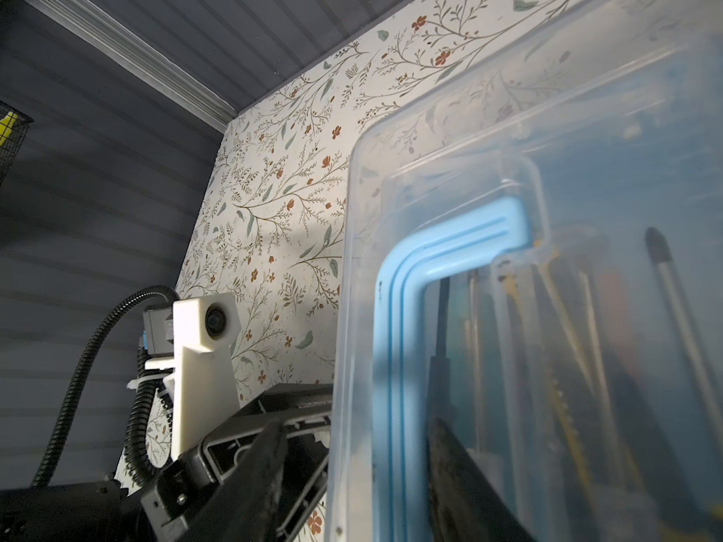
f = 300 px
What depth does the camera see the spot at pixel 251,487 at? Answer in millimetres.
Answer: 68 mm
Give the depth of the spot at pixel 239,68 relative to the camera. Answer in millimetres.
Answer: 587 mm
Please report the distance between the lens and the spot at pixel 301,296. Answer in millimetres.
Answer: 346 mm
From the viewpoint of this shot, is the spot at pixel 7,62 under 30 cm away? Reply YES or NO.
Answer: NO
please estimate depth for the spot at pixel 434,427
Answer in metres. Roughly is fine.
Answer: 0.09 m
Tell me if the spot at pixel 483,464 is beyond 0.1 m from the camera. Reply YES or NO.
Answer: YES
